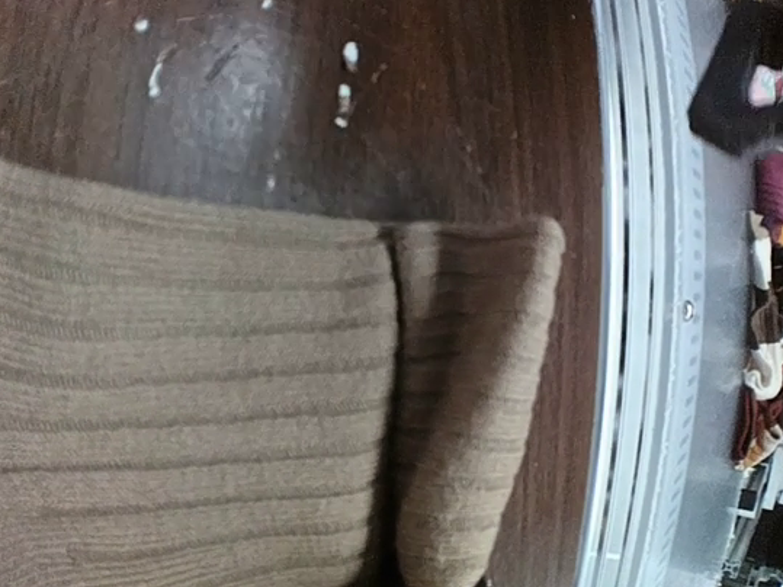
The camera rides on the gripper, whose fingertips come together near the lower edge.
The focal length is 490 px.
1. How far left or right of the fingertips is the fabric near 185,379?
0.032 m to the left
2. What up/down adjustment of the end effector, in its own frame, centers it on the fabric near 185,379?
0.055 m up
